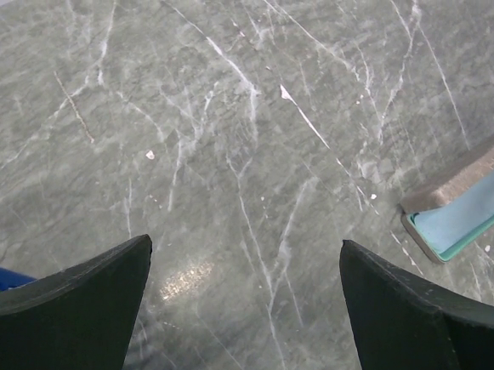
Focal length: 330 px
side shift to align with the light blue cloth seen at (442,225) (cm):
right by 21.5
forward reach from the gripper tips to the light blue cloth seen at (442,225) (cm):
14.4
